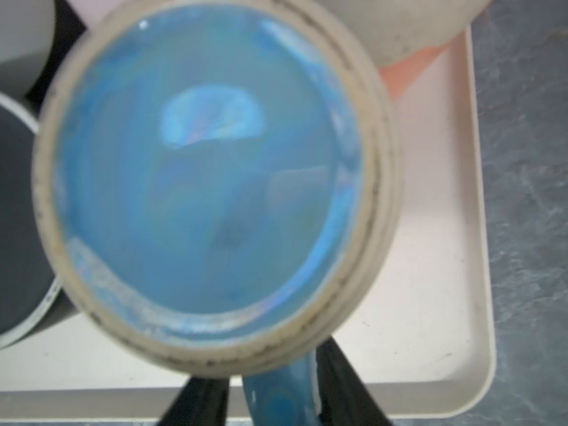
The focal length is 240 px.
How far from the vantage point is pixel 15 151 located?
69 mm

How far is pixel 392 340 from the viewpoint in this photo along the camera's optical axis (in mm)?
157

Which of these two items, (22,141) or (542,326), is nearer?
(22,141)

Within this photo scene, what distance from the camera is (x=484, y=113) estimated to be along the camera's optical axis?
0.507ft

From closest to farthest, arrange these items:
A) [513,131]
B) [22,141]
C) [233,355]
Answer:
[233,355], [22,141], [513,131]

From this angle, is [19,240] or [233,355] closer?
[233,355]

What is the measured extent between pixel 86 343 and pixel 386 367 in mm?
213

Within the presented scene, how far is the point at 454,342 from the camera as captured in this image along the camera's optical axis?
0.509 ft

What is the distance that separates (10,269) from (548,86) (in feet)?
0.898

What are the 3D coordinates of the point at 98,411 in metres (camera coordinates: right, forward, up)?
(-0.130, 0.161, -0.130)

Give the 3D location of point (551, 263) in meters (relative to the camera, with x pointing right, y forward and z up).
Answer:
(0.164, 0.155, -0.029)

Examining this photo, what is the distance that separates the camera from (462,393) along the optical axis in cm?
15.0

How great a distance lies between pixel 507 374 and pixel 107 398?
10.63 inches

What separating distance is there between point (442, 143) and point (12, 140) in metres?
0.203

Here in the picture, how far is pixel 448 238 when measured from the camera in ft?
0.506

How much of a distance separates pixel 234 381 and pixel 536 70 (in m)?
0.269

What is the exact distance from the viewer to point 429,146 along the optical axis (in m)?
0.154

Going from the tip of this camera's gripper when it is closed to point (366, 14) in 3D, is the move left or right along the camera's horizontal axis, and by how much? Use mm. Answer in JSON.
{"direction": "right", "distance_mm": 31}

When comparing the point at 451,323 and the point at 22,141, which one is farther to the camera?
the point at 451,323

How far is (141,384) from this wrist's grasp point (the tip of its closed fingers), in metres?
0.139

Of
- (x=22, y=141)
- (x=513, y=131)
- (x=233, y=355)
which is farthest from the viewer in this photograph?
(x=513, y=131)

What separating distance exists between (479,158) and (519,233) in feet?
0.168

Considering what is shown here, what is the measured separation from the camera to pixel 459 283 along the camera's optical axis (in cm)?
15.4

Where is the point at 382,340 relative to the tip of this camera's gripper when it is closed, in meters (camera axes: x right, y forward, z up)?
(0.069, 0.063, -0.027)

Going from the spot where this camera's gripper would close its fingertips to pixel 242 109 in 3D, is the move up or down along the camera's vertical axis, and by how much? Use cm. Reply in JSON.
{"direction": "up", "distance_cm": 6.9}

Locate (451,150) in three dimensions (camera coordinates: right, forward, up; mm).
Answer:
(104, 154, 37)

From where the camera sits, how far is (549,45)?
5.99 inches
